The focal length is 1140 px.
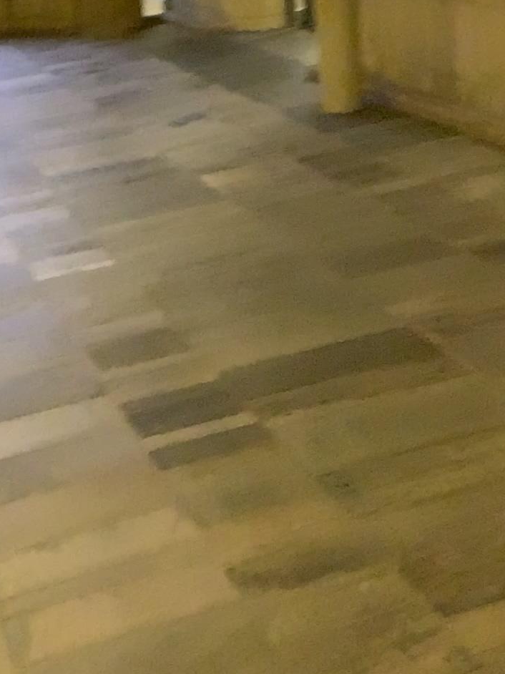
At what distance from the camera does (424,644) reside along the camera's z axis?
2157 millimetres

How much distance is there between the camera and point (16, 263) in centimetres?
416

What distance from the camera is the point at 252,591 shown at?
233 centimetres

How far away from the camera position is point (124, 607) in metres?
2.31

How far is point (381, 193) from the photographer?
447 centimetres

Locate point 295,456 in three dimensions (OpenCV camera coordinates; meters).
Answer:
(0.10, 0.28, 2.80)

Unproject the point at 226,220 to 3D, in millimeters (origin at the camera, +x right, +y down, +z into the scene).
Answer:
(-100, -442, 4358)

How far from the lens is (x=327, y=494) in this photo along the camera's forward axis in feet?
8.63

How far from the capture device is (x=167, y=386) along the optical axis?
126 inches

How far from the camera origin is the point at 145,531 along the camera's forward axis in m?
2.54

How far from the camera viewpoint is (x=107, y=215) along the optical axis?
453cm

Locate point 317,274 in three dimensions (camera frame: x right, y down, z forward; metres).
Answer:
(0.21, -0.21, 3.82)
